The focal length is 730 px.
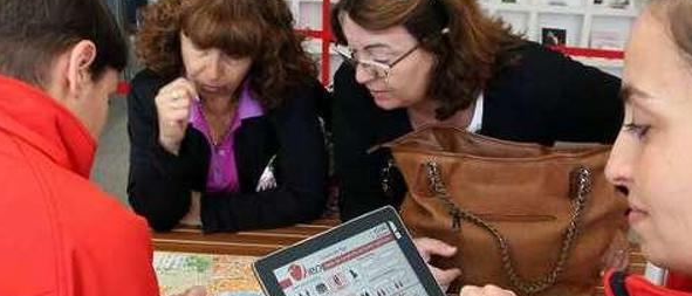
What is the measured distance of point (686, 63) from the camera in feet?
2.15

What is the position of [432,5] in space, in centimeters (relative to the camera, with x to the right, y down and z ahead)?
(20, -32, 168)

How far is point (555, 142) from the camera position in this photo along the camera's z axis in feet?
5.57

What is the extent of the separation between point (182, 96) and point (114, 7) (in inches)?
123

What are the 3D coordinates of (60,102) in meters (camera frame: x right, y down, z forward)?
(-0.42, -0.07, 1.10)

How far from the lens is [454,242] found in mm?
1318

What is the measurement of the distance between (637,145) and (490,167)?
22.7 inches

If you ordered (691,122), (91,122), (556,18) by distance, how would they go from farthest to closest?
(556,18) > (91,122) > (691,122)

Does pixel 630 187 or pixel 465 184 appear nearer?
pixel 630 187

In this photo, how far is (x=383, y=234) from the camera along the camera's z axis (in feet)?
3.52

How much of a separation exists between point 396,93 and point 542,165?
1.65ft

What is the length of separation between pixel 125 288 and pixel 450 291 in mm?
623

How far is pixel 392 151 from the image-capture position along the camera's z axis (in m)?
1.35

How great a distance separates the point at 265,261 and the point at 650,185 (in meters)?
0.49

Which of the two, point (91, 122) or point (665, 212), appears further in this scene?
point (91, 122)

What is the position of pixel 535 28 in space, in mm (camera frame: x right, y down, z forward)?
(1040, -647, 3995)

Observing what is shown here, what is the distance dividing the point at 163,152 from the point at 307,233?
1.36 ft

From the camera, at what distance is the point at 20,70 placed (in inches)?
43.2

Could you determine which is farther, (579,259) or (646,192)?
(579,259)

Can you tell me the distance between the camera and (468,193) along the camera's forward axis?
132cm

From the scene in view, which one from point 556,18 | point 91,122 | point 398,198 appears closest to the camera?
point 91,122

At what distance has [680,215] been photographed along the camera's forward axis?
2.29 feet

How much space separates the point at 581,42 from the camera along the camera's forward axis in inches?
157
